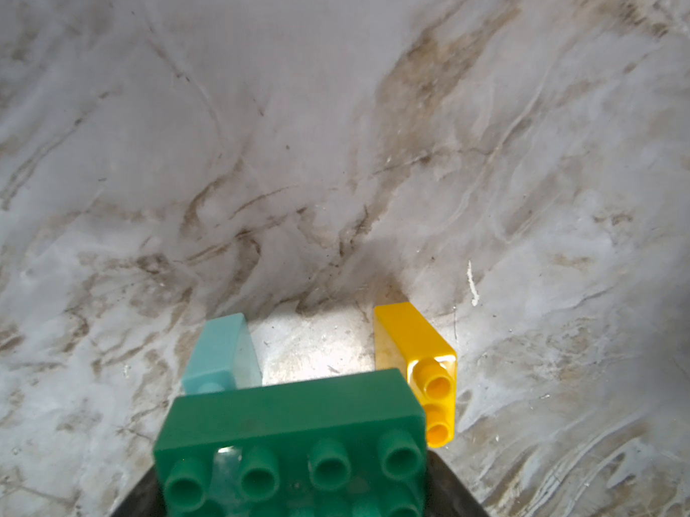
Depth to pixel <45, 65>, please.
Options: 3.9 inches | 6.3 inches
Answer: 3.9 inches
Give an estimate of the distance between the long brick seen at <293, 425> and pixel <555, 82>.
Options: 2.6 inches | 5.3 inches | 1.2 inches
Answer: 5.3 inches
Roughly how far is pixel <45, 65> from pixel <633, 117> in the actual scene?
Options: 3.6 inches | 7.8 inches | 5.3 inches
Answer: 7.8 inches
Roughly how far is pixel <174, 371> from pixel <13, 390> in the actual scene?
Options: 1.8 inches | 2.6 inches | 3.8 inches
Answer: 2.6 inches
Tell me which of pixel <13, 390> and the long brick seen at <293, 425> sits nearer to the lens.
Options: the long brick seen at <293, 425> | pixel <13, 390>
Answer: the long brick seen at <293, 425>
